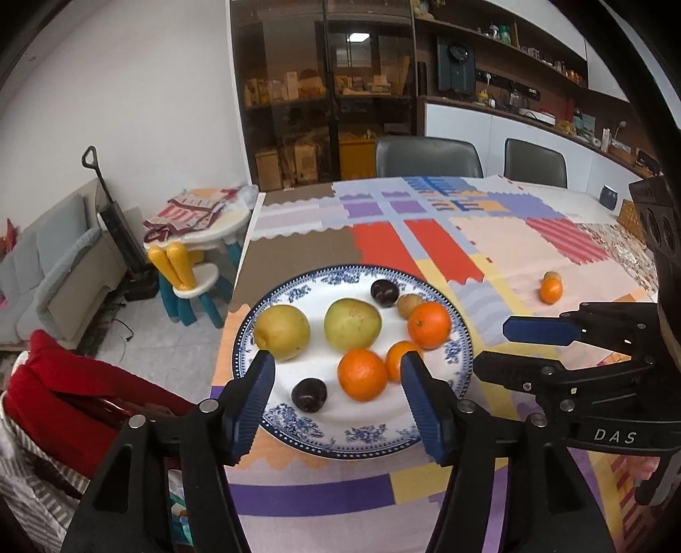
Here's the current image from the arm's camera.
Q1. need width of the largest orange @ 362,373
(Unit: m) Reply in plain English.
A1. The real width of the largest orange @ 362,373 is roughly 0.035 meters.

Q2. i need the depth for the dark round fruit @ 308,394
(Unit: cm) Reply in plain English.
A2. The depth of the dark round fruit @ 308,394 is 17.8 centimeters.

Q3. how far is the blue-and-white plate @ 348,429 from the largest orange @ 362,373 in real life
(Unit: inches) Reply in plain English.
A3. The blue-and-white plate @ 348,429 lies at a distance from the largest orange @ 362,373 of about 1.7 inches.

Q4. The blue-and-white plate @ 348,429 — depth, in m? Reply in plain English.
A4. The camera sees the blue-and-white plate @ 348,429 at a depth of 0.169 meters.

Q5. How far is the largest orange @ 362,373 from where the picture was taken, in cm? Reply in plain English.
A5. Looking through the camera, the largest orange @ 362,373 is about 17.6 centimeters away.

